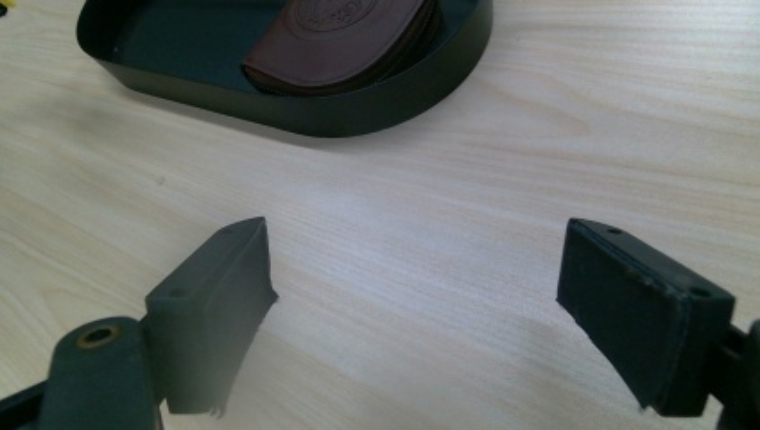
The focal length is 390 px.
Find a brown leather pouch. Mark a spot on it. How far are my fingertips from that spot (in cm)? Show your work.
Where the fingertips would meet: pixel (410, 237), depth ≈ 11.2 cm
Brown leather pouch: pixel (346, 42), depth ≈ 18.6 cm
Ahead = object depth - fingertip depth = 18.6 - 11.2 = 7.4 cm
Right of the fingertips ≈ -2.4 cm
Down from the fingertips ≈ -8.9 cm
Straight-line distance = sqrt(ahead^2 + right^2 + down^2) = sqrt(7.4^2 + (-2.4)^2 + (-8.9)^2) = 11.8 cm
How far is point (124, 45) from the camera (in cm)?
30.2
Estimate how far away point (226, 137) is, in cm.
22.4
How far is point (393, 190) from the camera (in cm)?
17.9
